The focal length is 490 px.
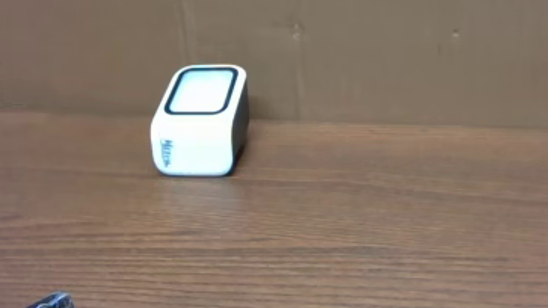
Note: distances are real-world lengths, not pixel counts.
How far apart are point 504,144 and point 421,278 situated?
0.260 meters

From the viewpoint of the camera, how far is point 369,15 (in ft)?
1.888

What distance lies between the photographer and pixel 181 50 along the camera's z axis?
0.672 meters

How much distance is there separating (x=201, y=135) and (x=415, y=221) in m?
0.234

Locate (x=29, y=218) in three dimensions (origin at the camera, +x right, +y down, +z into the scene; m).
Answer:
(-0.236, 0.062, 0.496)

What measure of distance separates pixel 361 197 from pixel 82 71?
47.9cm

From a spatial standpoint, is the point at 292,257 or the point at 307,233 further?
the point at 307,233

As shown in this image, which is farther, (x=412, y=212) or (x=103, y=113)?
(x=103, y=113)

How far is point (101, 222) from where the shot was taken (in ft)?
1.570

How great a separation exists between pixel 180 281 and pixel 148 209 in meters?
0.122

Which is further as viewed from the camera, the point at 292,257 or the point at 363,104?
the point at 363,104

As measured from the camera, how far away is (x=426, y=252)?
0.393 m

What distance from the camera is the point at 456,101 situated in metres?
0.588

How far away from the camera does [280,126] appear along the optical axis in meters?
0.646

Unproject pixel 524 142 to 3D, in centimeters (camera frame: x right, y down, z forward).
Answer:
(29.2, -1.3, 54.6)

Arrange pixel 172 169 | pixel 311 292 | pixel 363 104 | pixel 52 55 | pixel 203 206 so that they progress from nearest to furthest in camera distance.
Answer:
1. pixel 311 292
2. pixel 203 206
3. pixel 172 169
4. pixel 363 104
5. pixel 52 55

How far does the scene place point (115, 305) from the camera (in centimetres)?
37.5

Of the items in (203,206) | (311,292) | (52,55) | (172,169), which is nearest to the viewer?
(311,292)

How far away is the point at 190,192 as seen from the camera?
0.513 metres

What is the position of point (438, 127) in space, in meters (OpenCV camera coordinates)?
(0.208, -0.033, 0.600)

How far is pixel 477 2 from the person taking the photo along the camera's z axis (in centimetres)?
53.2

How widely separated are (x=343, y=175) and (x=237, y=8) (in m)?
0.261

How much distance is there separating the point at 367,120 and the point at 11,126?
505mm
